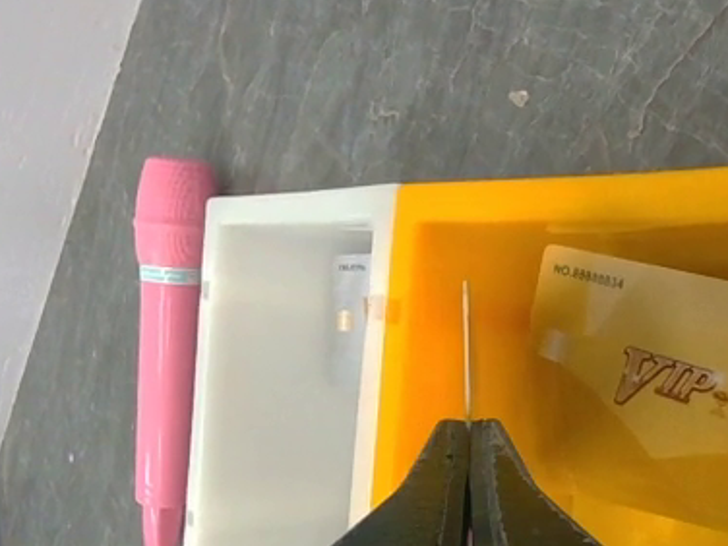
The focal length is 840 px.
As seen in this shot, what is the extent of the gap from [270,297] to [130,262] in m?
0.309

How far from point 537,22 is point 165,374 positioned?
0.964ft

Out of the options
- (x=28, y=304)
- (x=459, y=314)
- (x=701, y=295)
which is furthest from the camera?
(x=28, y=304)

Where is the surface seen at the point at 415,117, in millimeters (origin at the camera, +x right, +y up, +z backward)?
(23, 65, -360)

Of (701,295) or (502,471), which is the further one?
(701,295)

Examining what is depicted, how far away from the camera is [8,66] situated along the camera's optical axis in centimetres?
63.7

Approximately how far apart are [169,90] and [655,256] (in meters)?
0.438

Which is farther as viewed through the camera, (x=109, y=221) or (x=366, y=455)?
(x=109, y=221)

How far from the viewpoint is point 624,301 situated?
20.9cm

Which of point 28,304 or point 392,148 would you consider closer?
point 392,148

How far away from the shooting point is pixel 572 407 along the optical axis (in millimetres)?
223

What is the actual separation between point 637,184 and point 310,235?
0.186 meters

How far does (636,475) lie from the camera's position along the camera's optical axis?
204 mm

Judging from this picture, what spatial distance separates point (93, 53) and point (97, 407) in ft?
0.855

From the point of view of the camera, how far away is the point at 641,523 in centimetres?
23.2

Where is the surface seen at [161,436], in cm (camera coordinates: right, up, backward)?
(-11.4, -9.5, -49.3)

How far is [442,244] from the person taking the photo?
0.226 meters

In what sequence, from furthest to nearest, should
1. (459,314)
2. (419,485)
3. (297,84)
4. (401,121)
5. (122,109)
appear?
(122,109) → (297,84) → (401,121) → (459,314) → (419,485)

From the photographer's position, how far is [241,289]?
1.082ft

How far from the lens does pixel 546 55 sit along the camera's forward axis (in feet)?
0.982

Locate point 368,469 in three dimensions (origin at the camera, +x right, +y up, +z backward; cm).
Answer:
(0.2, -5.5, -23.3)

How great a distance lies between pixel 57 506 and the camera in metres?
0.725

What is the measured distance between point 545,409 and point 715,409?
56 mm
